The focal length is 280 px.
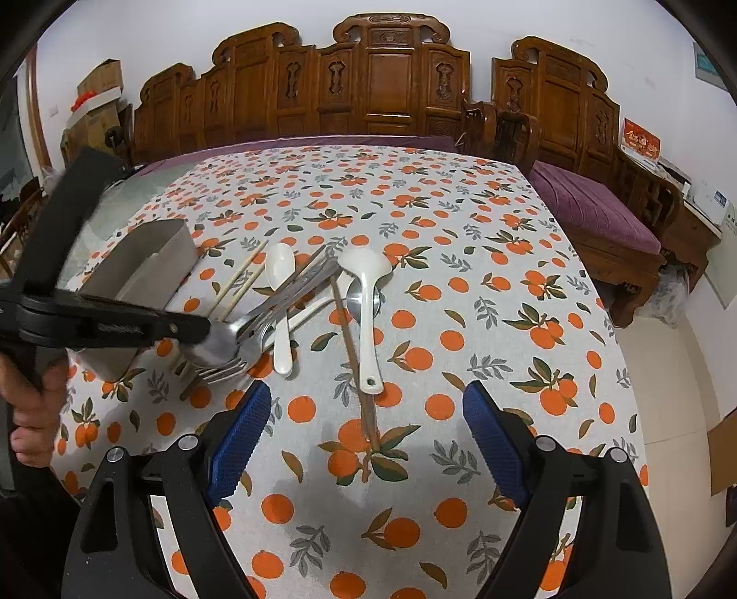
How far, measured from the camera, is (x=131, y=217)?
0.45 metres

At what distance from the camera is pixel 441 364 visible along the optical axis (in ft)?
0.70

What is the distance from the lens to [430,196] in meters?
0.41

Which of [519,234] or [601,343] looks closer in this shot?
[601,343]

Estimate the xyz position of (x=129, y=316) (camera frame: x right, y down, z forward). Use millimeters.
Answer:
(-118, 3, 105)

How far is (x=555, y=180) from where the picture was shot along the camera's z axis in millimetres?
746

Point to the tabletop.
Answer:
[415,221]

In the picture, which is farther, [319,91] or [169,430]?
[319,91]

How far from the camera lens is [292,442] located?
17.4 centimetres

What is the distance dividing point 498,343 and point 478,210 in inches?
9.61

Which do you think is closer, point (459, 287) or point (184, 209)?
point (459, 287)

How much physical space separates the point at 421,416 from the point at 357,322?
0.320ft

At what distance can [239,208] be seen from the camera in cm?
40.1

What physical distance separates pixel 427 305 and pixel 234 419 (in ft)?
0.67

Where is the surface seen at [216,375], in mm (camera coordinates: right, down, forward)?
(-119, 51, 200)

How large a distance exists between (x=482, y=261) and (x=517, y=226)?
0.12 m

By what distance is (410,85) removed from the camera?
941 millimetres

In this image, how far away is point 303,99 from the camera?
3.427 ft
